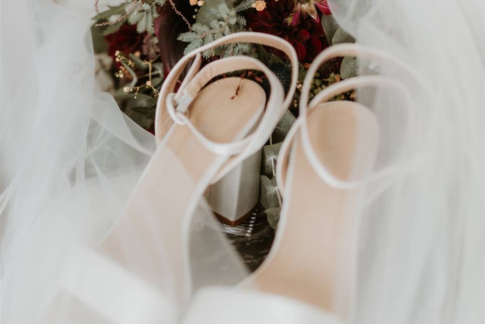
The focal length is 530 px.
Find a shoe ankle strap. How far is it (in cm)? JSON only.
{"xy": [328, 96], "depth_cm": 34.7}
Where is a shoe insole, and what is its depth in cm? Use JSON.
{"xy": [180, 182], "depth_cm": 37.0}
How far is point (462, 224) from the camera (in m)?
0.302
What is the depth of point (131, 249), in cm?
33.8
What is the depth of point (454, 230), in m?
0.302
